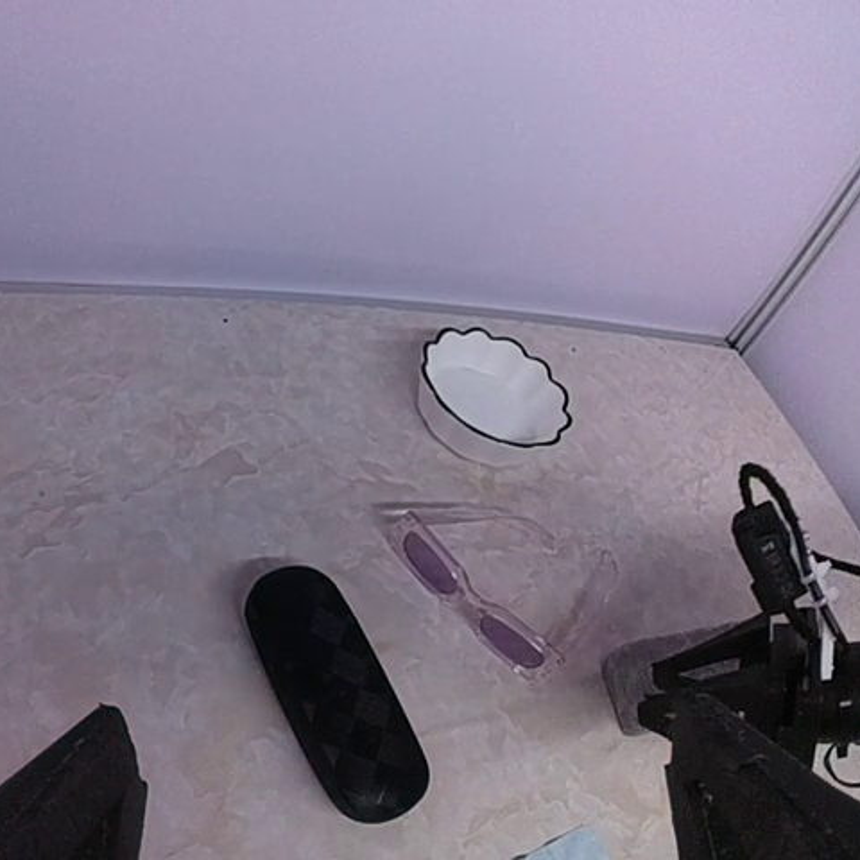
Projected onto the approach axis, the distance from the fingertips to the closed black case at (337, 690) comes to 17 centimeters.
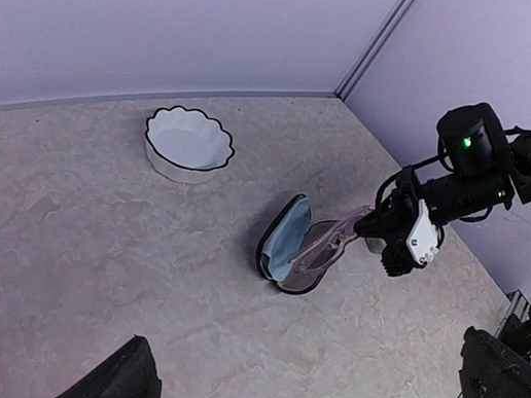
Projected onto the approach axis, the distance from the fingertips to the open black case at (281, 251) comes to 32 centimeters.
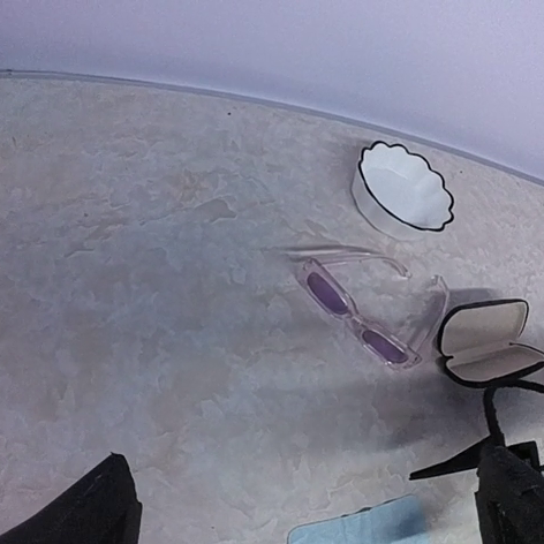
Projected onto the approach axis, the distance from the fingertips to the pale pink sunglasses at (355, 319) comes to 27 centimeters.
